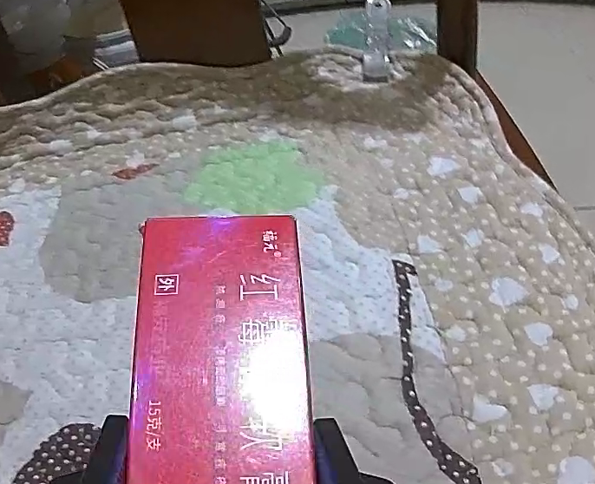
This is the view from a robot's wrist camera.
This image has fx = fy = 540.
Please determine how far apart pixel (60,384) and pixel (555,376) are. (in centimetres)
approx. 22.8 cm

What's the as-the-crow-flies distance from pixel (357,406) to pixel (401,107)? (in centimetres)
approx. 22.7 cm

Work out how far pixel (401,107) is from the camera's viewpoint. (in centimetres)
approx. 36.4 cm

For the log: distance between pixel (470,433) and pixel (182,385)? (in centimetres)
approx. 13.6 cm

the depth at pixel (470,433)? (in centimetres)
approx. 19.7 cm

